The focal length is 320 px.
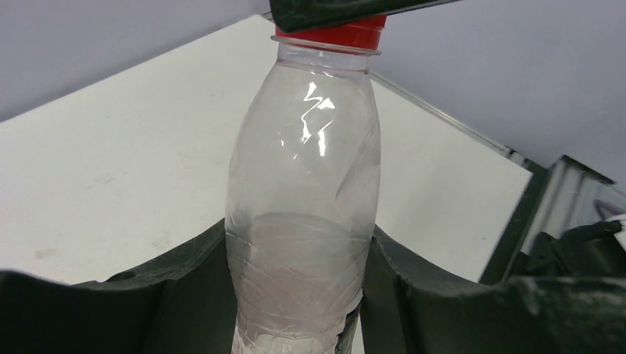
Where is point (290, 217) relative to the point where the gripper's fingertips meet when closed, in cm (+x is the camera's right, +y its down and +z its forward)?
(-0.1, -0.6, -5.3)

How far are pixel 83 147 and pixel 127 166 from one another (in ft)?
0.264

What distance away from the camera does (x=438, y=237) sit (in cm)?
47.3

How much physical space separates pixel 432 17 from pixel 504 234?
0.413 metres

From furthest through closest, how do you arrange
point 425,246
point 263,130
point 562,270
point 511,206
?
point 511,206, point 425,246, point 562,270, point 263,130

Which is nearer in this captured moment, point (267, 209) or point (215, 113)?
point (267, 209)

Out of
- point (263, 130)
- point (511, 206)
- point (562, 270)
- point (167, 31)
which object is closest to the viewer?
point (263, 130)

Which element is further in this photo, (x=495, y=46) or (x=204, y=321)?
(x=495, y=46)

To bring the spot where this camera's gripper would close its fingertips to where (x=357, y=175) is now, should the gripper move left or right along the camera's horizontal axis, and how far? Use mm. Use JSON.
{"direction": "right", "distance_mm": 19}

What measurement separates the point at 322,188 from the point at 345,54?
38 mm

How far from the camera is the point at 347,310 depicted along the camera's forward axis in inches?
4.38

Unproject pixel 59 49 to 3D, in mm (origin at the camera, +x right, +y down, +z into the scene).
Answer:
(-400, -209, 502)

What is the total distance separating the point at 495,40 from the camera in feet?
1.819

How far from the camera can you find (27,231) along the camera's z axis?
1.321 ft

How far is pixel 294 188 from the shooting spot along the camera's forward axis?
0.095 metres

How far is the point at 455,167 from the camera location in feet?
1.847

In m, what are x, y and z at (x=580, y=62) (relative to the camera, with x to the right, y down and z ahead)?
(0.426, -0.188, 0.499)

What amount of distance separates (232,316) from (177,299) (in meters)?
0.053

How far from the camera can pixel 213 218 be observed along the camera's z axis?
1.464ft

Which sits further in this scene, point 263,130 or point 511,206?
point 511,206

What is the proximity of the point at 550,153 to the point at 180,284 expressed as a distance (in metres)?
0.723

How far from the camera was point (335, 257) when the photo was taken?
0.101m

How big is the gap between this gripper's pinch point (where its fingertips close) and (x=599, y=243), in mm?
358

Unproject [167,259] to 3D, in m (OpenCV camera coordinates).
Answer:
(-0.040, 0.022, 0.088)

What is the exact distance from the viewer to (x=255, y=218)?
0.100m

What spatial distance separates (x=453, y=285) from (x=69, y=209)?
1.665 ft

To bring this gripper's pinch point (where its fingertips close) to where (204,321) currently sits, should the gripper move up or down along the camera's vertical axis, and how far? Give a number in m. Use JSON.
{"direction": "down", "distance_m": 0.023}
